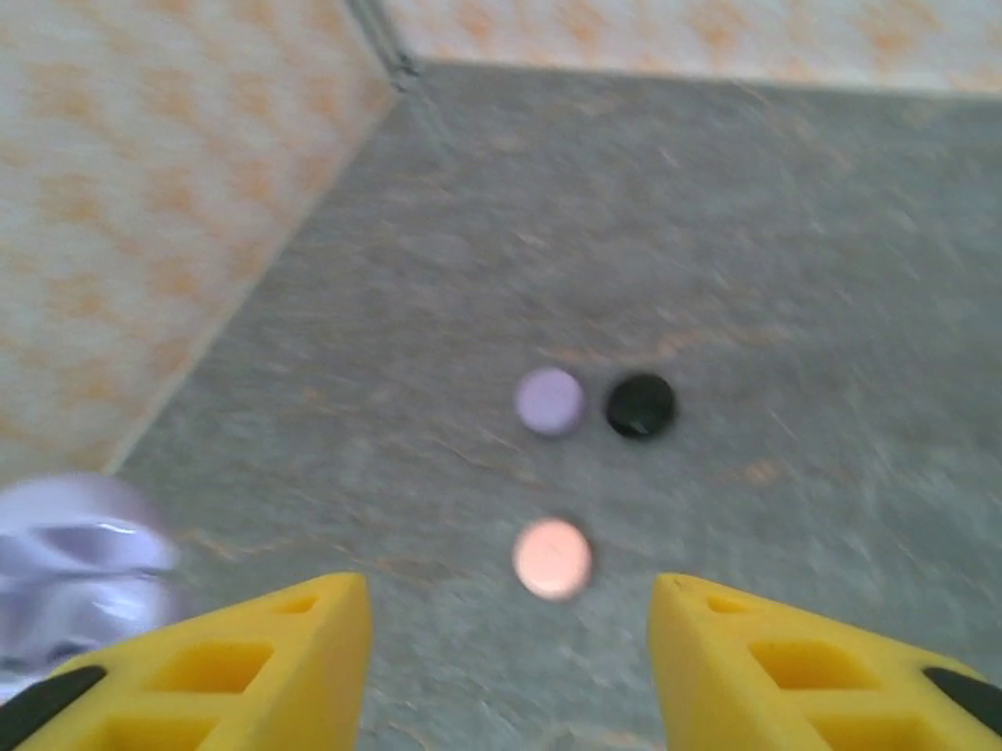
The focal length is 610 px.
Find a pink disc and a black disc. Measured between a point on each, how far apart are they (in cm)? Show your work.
Pink disc: pixel (551, 559), depth ≈ 38.8 cm
Black disc: pixel (642, 399), depth ≈ 41.8 cm
Difference in the image plane ≈ 11.9 cm
Depth difference = 41.8 - 38.8 = 3.0 cm
Total distance = √(difference in the image plane² + depth difference²) = √(11.9² + 3.0²) = 12.3 cm
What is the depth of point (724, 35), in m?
0.552
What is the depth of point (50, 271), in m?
0.584
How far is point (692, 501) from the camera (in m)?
0.393
